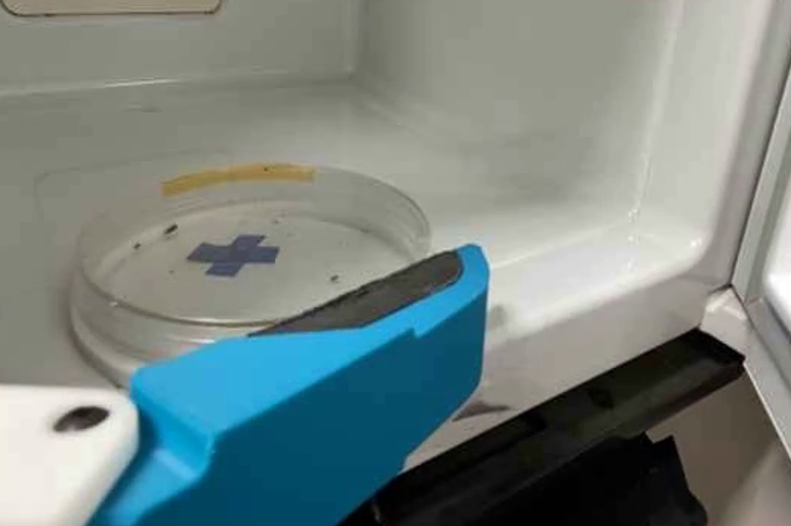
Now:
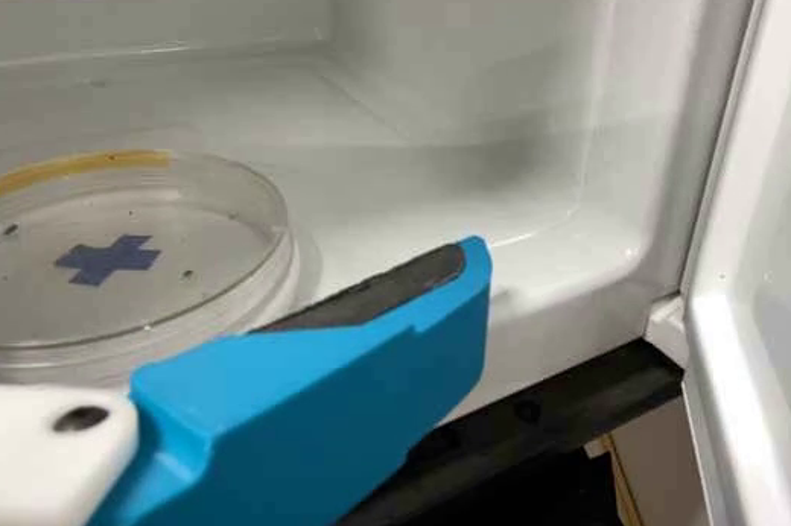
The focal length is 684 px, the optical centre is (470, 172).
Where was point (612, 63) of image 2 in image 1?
[672, 77]
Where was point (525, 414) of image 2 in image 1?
[601, 400]
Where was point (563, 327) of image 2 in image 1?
[637, 313]
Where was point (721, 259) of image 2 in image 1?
[784, 243]
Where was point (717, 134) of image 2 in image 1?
[771, 136]
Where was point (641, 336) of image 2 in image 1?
[696, 327]
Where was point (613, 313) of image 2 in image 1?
[676, 304]
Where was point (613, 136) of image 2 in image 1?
[672, 142]
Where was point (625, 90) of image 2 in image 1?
[686, 100]
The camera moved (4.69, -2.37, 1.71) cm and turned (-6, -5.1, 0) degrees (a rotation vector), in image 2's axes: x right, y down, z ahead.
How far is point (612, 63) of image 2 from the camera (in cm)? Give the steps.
Same point in image 1: (672, 77)
Lens distortion: small
Without the rotation = (672, 77) rotated by (6, 5.1, 0) degrees = (745, -2)
Disparity in x = 745 - 612 = 133 px
Pixels from centre = 745 - 470 = 275 px
Depth = (focal length * move right - pixels from centre * move ahead) / disparity = (684 * 4.69 - 275 * 1.71) / 133 = (3207.96 - 470.25) / 133 = 2737.71 / 133 = 20.6 cm
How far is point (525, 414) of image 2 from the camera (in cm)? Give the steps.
Same point in image 1: (601, 400)
Lens distortion: small
Without the rotation = (601, 400) rotated by (6, 5.1, 0) degrees = (661, 327)
Disparity in x = 661 - 525 = 136 px
Pixels from centre = 661 - 470 = 191 px
Depth = (focal length * move right - pixels from centre * move ahead) / disparity = (684 * 4.69 - 191 * 1.71) / 136 = (3207.96 - 326.61) / 136 = 2881.35 / 136 = 21.2 cm
